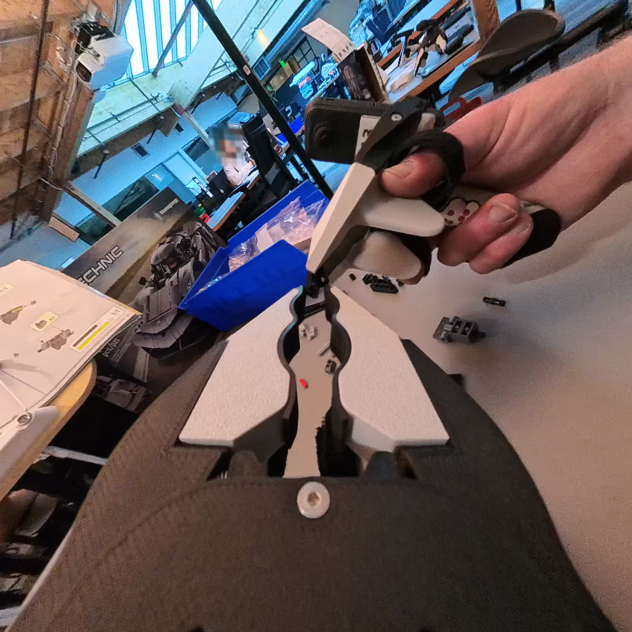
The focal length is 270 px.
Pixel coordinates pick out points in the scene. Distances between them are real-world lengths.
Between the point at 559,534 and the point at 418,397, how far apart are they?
136 millimetres

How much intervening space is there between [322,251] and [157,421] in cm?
9.7

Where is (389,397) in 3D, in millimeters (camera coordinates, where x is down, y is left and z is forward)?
(23, -20, 73)

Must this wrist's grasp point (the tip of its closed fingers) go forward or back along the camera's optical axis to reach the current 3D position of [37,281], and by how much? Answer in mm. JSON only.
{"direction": "forward", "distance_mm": 186}

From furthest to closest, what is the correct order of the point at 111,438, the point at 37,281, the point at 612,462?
the point at 111,438, the point at 37,281, the point at 612,462

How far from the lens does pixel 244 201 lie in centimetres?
243.1

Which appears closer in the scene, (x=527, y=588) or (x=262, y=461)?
(x=527, y=588)

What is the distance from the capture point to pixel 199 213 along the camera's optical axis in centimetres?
462.2

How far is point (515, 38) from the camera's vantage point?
12.52 inches

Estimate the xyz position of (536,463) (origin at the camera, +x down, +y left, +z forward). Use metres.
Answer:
(0.083, -0.125, 0.150)

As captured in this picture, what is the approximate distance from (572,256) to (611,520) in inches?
7.04

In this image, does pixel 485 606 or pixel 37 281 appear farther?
pixel 37 281

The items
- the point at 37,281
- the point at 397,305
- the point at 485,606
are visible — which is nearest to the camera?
the point at 485,606

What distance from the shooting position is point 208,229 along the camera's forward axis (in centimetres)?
63.7

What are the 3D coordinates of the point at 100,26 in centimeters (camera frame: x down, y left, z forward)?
(-345.6, 257.2, 316.5)

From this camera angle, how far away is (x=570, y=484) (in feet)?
0.45

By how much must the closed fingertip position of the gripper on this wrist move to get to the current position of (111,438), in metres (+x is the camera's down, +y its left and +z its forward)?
(0.415, 0.667, 0.714)

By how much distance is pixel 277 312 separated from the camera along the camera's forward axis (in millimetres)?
109

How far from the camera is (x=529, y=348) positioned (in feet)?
0.62

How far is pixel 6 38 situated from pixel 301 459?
5.56 metres

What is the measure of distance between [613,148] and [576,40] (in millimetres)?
315

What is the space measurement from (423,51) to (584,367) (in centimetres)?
173.2

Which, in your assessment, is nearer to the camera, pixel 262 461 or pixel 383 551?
pixel 383 551

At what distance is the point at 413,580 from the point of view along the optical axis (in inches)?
1.58

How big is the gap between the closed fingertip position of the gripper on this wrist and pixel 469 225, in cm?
10.4

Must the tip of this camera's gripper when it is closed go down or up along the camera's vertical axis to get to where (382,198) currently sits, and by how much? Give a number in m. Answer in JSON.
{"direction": "up", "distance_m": 0.049}

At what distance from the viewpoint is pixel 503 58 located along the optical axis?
310 mm
